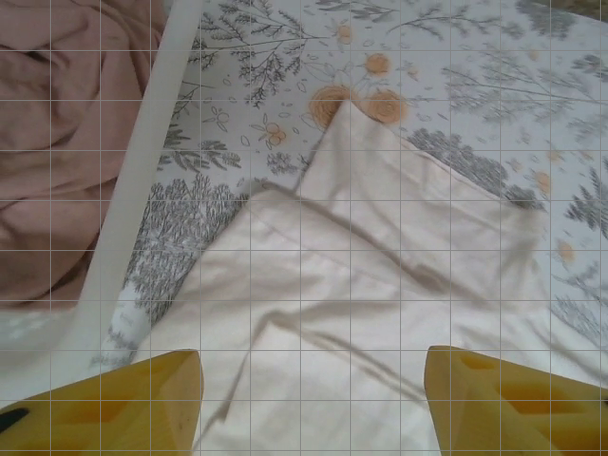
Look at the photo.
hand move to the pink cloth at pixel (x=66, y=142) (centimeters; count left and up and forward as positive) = +14.4, +2.3, +14.6
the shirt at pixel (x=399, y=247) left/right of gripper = right
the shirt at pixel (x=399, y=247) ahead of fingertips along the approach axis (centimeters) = 16.9
